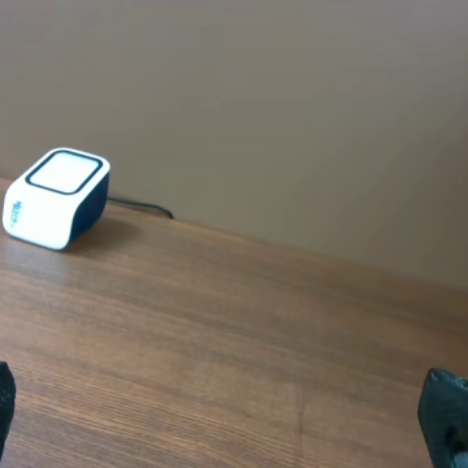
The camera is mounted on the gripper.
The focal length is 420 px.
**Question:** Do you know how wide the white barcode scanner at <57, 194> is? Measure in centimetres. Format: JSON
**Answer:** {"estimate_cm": 10.8}

